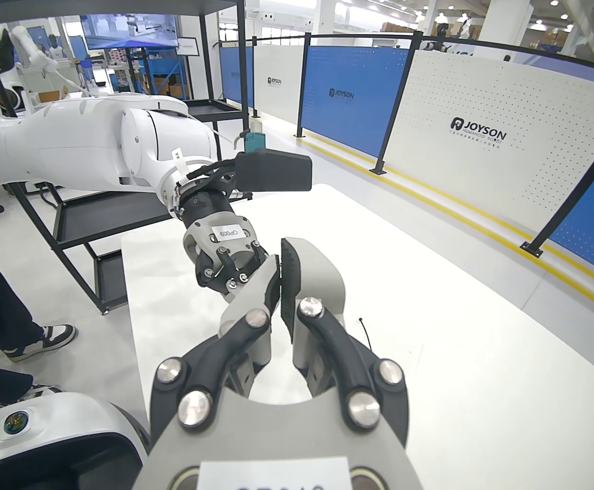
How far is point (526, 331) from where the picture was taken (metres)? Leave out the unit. 0.38
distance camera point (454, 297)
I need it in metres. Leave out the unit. 0.42
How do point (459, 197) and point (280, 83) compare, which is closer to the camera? point (459, 197)
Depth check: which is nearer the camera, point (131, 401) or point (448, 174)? point (131, 401)
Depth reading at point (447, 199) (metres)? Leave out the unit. 1.72
